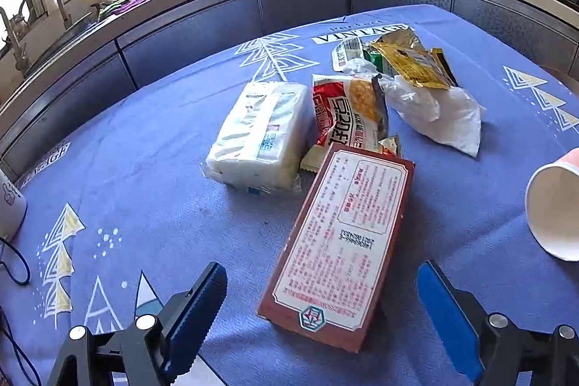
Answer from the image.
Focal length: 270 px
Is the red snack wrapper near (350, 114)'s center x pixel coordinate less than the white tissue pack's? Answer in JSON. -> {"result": "no"}
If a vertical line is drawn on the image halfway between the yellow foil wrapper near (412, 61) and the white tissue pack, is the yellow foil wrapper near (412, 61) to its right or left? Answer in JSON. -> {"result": "right"}
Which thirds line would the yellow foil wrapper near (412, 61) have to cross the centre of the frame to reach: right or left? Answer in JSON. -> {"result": "left"}
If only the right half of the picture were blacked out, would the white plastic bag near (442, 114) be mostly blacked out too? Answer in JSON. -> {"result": "yes"}
